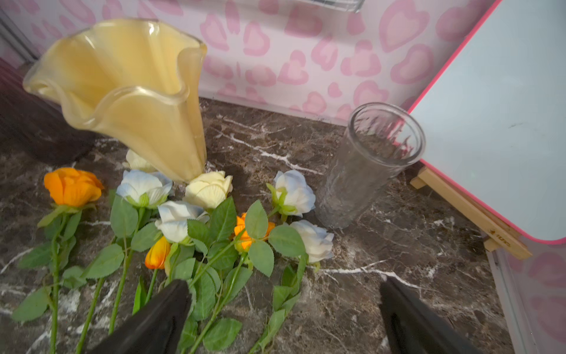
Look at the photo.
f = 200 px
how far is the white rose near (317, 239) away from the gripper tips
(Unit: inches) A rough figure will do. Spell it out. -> Eight inches.
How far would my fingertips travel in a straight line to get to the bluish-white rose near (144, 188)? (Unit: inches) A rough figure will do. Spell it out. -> Twelve inches.
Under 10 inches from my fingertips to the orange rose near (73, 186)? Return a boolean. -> False
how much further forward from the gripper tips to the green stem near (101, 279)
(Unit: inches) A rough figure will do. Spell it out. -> Five inches.
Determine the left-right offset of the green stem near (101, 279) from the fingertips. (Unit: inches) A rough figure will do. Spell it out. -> Eleven inches to the left.
